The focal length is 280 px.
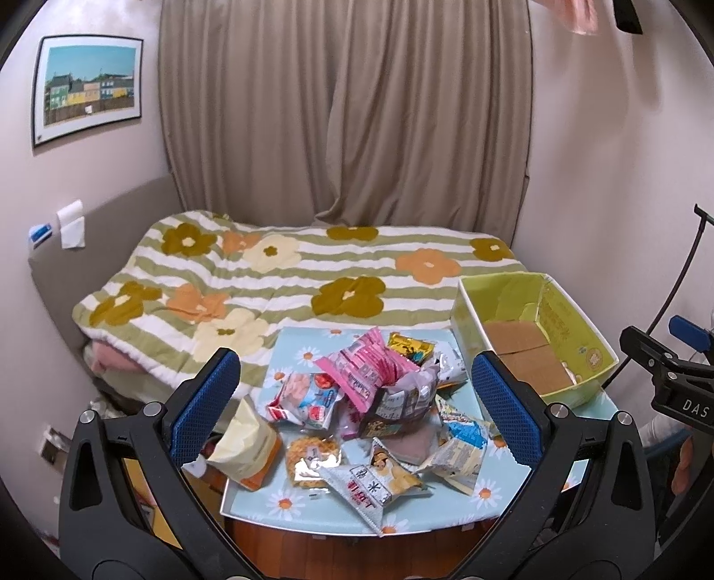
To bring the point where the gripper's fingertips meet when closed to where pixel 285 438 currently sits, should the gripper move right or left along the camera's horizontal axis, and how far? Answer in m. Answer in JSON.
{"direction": "left", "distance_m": 0.112}

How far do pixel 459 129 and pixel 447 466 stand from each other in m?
1.519

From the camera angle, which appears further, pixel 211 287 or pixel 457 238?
pixel 457 238

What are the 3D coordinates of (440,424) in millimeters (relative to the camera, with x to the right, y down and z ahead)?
(137, 244, 385)

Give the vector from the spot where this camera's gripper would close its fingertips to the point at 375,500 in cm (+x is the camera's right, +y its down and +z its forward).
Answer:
(2.3, 22.7, 10.7)

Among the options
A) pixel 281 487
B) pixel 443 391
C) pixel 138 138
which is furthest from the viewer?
pixel 138 138

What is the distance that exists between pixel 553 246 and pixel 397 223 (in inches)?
35.21

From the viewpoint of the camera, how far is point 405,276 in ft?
3.731

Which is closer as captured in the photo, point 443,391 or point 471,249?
point 443,391

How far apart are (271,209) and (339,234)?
48.9cm

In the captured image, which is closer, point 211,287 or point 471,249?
point 211,287

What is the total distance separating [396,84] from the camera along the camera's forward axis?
1.210m

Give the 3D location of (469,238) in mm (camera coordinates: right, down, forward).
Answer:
(624, -198, 1427)

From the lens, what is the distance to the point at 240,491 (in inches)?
11.24

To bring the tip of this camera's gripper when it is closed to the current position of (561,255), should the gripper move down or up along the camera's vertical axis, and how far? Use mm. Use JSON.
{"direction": "up", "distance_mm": 123}

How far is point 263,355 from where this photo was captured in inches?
28.54

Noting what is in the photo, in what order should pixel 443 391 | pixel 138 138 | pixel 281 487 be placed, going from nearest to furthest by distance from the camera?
1. pixel 281 487
2. pixel 443 391
3. pixel 138 138

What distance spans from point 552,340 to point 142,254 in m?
1.555

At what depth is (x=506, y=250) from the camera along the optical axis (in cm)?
130.1

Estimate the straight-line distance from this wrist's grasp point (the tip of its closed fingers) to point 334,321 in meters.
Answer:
0.774

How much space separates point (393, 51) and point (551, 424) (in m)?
1.656

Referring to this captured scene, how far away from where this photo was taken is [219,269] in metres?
1.145

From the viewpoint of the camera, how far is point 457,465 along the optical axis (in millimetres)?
285

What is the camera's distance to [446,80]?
3.818ft

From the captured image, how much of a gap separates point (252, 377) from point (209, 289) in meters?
0.536

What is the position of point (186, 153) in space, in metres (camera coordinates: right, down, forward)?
(-1.061, -0.759, 1.370)

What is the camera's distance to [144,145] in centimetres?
109.6
